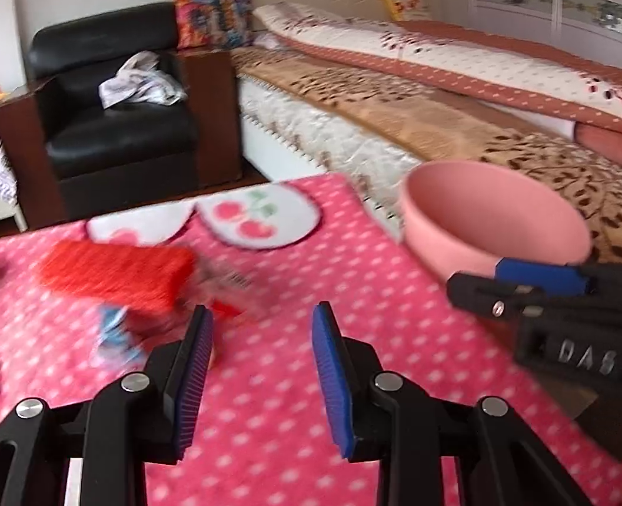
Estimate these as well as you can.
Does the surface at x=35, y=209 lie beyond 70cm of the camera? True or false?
True.
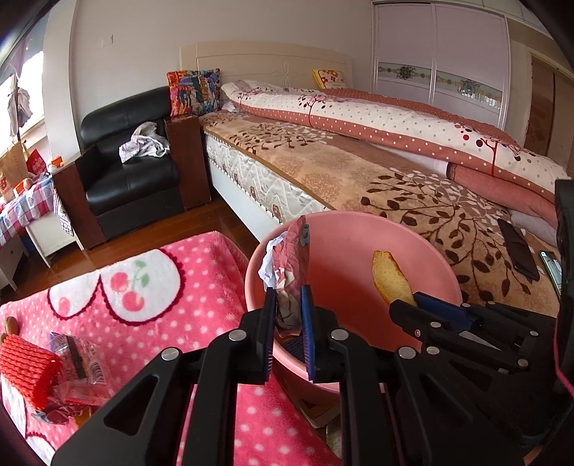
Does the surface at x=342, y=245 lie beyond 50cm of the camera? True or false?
False.
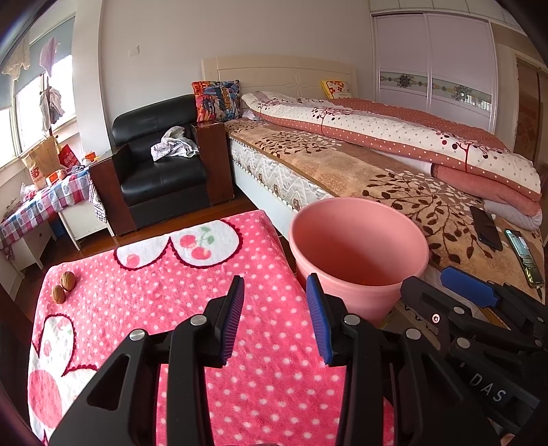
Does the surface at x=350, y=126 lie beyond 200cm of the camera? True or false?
False.
